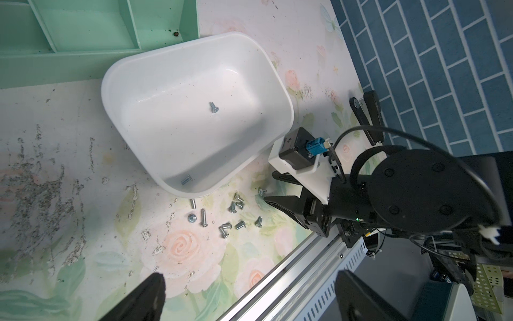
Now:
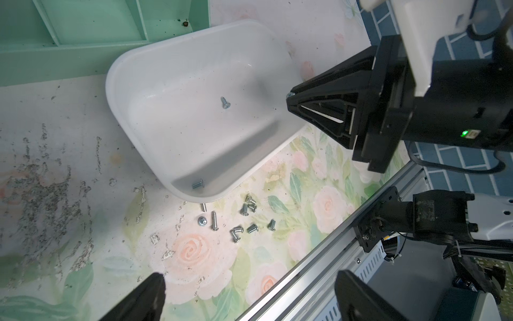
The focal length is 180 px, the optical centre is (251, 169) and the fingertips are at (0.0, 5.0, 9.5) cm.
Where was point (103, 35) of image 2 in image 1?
[98, 44]
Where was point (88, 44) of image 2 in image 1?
[84, 51]
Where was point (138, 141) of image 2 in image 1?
[131, 141]
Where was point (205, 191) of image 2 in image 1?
[195, 188]
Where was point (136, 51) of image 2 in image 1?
[130, 58]
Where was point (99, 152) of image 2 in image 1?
[92, 152]
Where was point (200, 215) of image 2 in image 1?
[190, 212]
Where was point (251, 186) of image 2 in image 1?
[238, 185]
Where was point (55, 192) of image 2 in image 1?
[48, 190]
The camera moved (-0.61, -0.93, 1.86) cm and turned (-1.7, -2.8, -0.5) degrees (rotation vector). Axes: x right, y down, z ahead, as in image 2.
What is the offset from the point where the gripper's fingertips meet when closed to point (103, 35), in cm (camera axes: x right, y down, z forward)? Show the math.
In image 1: (98, 44)
Lens distortion: small
Without the rotation = (98, 44) rotated by (1.7, 2.8, 0.5) degrees = (111, 40)
Disparity in x = 111 - 103 = 8 px, too small to triangulate
Depth by eye ≈ 19.6 cm
Right of the camera ≈ -16.2 cm
Down from the camera ≈ -13.7 cm
Offset = (right, down, depth) - fingertips = (-16.2, -13.7, 19.6) - (0.0, 5.0, 9.5) = (-16.2, -18.7, 10.1) cm
Would the fingertips close on that exact spot? no
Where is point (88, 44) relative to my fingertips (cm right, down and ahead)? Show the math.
In image 1: (84, 51)
Lens distortion: small
Without the rotation = (84, 51) rotated by (1.7, 2.8, 0.5) degrees = (98, 47)
Disparity in x = 98 - 88 = 10 px
Pixels from centre = 98 - 251 = -153 px
Depth = (focal length · move right - pixels from centre · move ahead) / disparity = (180 · (-0.61) - (-153) · 1.86) / 10 = (-109.8 - (-284.58)) / 10 = 174.78 / 10 = 17.5 cm
Right of the camera ≈ -15.8 cm
Down from the camera ≈ -11.5 cm
Offset = (right, down, depth) - fingertips = (-15.8, -11.5, 17.5) - (0.0, 5.0, 9.5) = (-15.8, -16.5, 8.0) cm
Would the fingertips close on that exact spot? no
